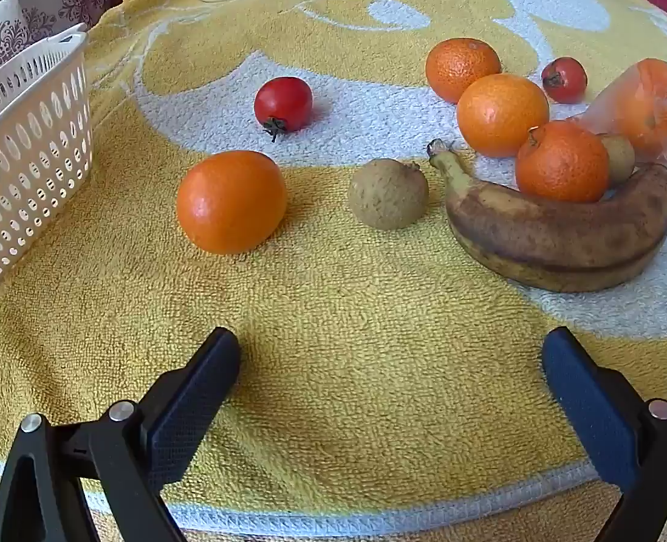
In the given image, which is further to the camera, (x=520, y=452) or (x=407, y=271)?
(x=407, y=271)

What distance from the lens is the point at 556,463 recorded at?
0.084 metres

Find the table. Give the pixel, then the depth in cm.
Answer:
[367,376], 10.9 cm

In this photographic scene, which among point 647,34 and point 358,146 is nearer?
point 358,146

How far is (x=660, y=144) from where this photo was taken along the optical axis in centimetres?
10.3

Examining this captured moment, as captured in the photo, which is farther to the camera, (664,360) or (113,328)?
(113,328)

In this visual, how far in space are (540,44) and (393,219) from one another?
0.208 meters

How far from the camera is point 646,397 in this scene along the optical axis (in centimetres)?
8.5

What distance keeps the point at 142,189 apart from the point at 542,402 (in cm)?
19.1

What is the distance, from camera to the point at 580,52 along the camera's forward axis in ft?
0.643

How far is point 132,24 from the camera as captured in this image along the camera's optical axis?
12.37 inches

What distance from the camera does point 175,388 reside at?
3.24 inches

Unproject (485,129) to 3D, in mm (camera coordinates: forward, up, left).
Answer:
(136, 57, -61)

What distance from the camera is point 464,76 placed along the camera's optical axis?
0.150m

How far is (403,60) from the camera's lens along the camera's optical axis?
0.664ft

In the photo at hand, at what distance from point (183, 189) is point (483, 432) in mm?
125

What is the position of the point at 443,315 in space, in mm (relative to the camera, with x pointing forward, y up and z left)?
(114, -14, -34)

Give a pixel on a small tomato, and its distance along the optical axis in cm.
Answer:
[565,79], 15.5 cm

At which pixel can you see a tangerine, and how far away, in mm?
(563, 161), 108 mm

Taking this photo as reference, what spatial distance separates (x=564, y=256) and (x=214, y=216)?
0.113 meters
